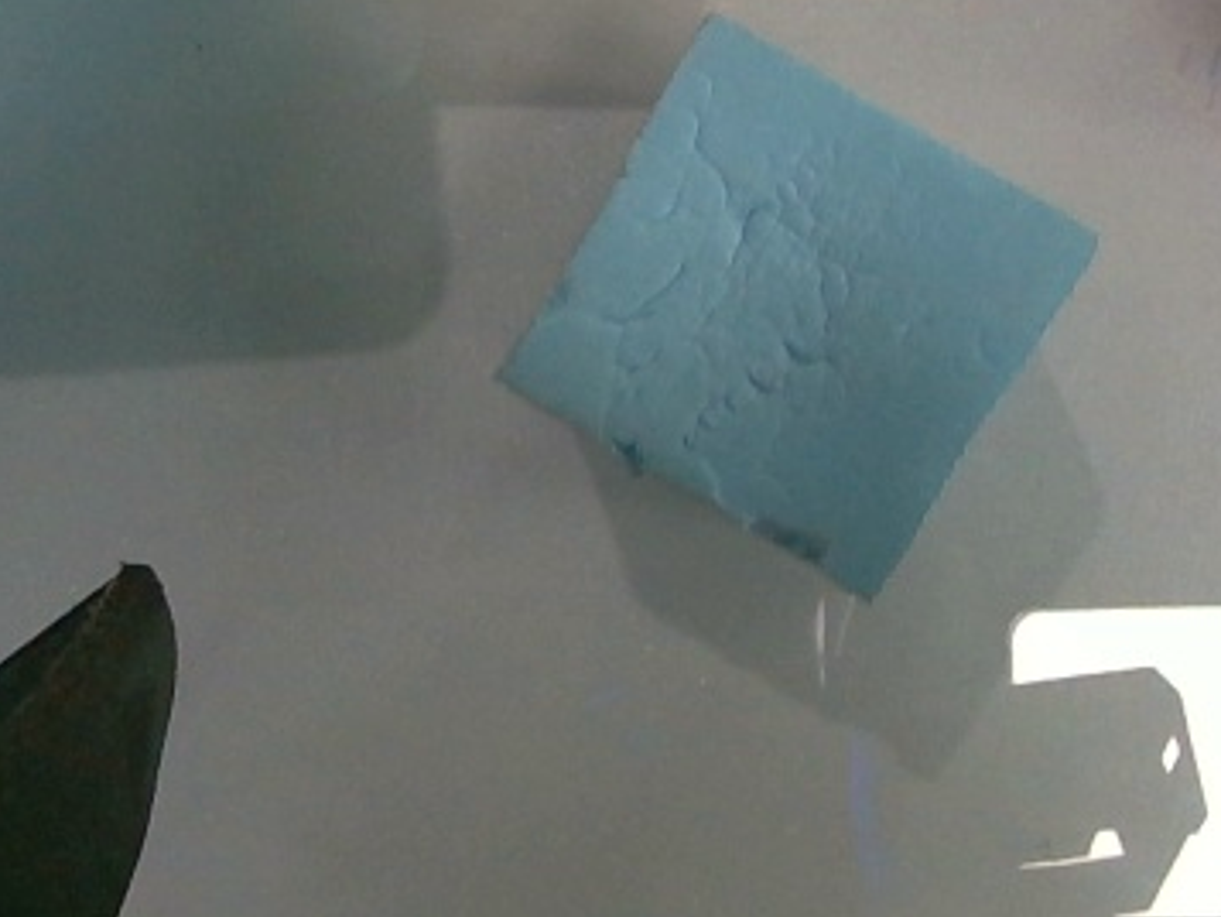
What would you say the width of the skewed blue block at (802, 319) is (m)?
0.058 m.
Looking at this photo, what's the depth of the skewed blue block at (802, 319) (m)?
0.183 m.
